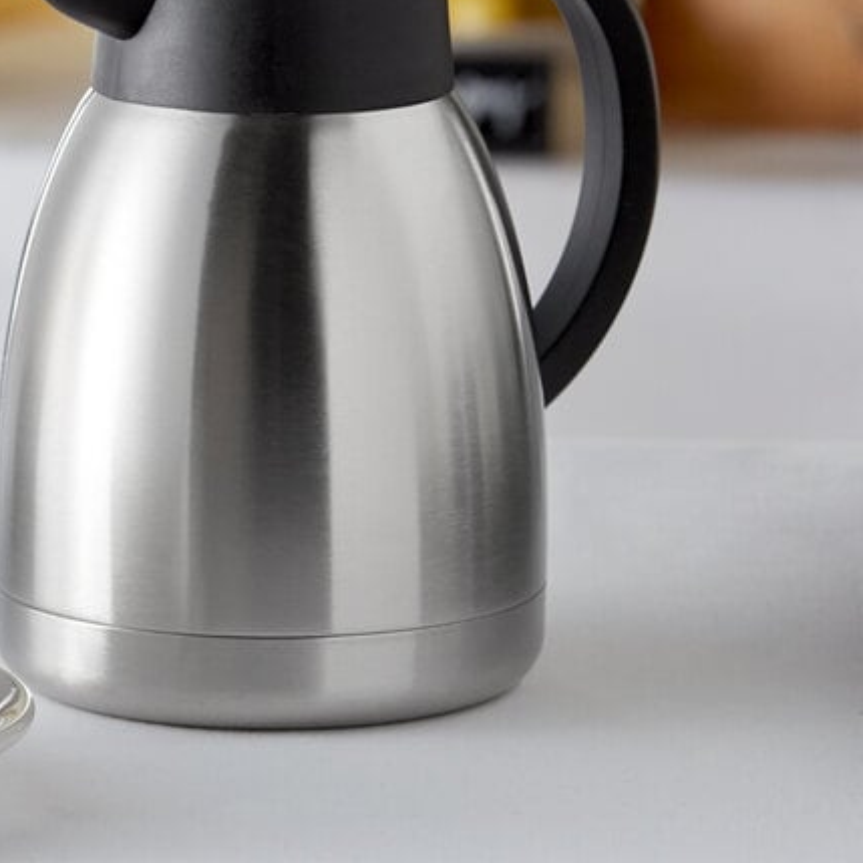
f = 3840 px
Measure the chalkboard sign located at (x=507, y=101) to the thermal coffee carafe located at (x=294, y=294), straight line. Measure in centimetres. Leave out the unit.
=> 97.6
Compare the chalkboard sign located at (x=507, y=101) with the black handle located at (x=606, y=129): which one is closer to the camera?
=> black handle
